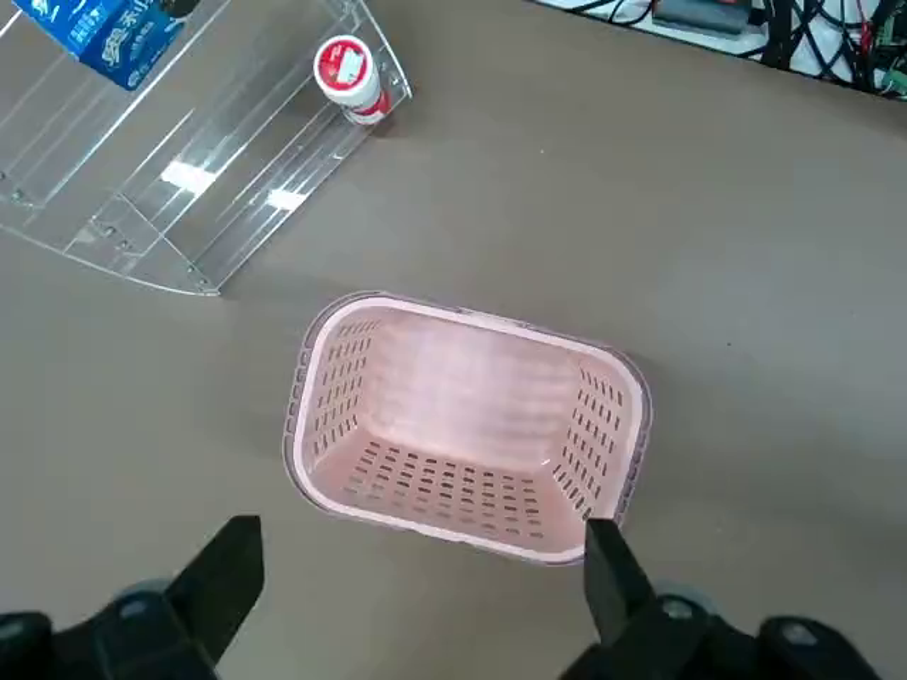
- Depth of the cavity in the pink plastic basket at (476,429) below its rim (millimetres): 171
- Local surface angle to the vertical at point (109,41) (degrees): 10
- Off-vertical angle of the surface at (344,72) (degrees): 88
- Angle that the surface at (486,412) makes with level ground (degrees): 1
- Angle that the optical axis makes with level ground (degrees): 84
